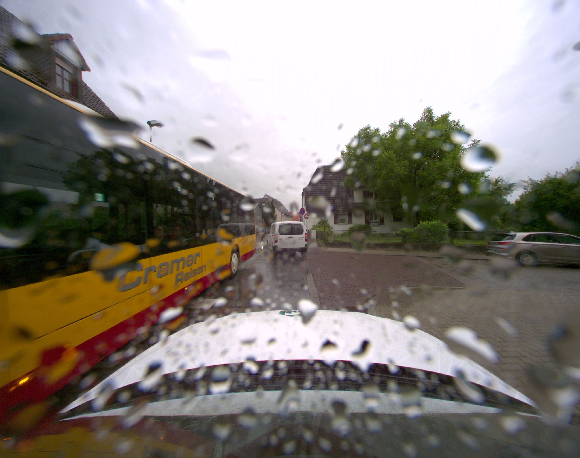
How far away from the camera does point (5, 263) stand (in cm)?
152

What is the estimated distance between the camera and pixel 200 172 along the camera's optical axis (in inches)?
177

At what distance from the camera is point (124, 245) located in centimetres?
264

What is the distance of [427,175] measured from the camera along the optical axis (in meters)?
18.3

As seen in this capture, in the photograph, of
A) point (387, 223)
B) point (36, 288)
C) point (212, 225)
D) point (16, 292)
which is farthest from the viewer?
point (387, 223)

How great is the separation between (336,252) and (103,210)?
1040 cm

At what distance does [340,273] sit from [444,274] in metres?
3.61

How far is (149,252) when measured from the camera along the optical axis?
10.3 ft

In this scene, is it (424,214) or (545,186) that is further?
(424,214)

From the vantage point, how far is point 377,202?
82.1ft

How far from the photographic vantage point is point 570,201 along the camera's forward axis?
1329cm

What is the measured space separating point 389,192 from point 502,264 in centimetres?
1093

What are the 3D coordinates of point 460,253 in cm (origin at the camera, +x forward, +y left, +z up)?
(1271, -974, -146)

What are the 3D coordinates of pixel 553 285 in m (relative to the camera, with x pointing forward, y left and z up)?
(6.19, -7.41, -1.62)

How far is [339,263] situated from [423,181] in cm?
1378

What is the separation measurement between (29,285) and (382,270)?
8003mm

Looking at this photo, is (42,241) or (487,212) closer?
(42,241)

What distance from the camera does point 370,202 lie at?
22706 mm

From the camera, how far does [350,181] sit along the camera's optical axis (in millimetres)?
21420

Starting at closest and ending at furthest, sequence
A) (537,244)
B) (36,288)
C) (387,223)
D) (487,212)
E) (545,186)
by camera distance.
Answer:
1. (36,288)
2. (537,244)
3. (545,186)
4. (487,212)
5. (387,223)

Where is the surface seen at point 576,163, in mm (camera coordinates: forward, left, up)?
(12911, -16833, 3799)

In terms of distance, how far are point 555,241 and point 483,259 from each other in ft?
8.15

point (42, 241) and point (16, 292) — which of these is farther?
point (42, 241)
